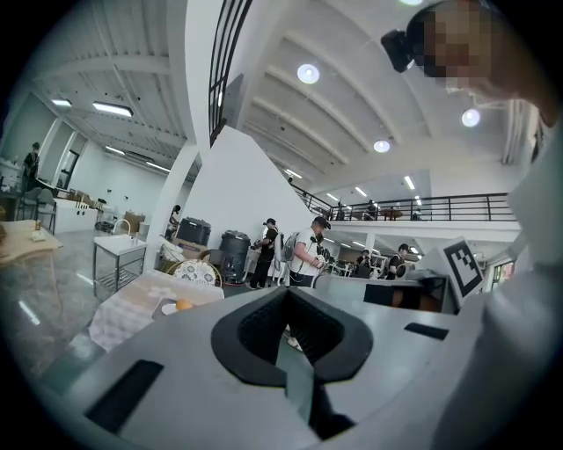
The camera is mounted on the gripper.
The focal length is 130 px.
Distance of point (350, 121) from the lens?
It's 4.19 m away.
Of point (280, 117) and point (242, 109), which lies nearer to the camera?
Point (242, 109) sits closer.
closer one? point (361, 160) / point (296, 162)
Point (361, 160) is in front.
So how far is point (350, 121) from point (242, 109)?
Somewhere around 4.15 m.
